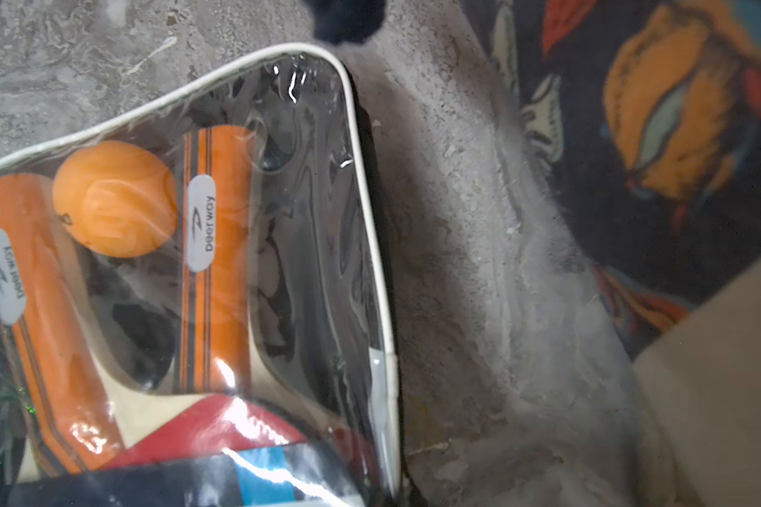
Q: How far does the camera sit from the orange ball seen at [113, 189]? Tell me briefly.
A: Measured from the camera, the orange ball seen at [113, 189] is 14.1 centimetres away.
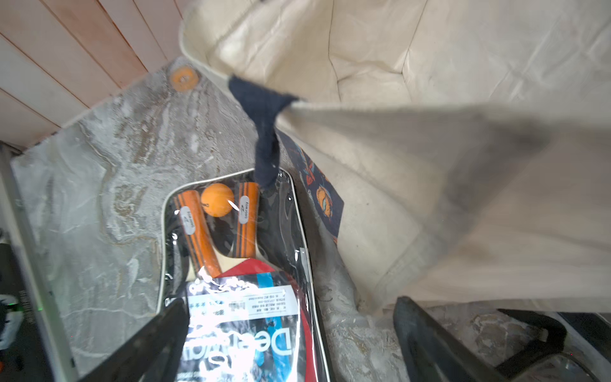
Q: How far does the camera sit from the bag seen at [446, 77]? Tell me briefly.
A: Measured from the camera, the bag seen at [446, 77] is 26.2 centimetres away.
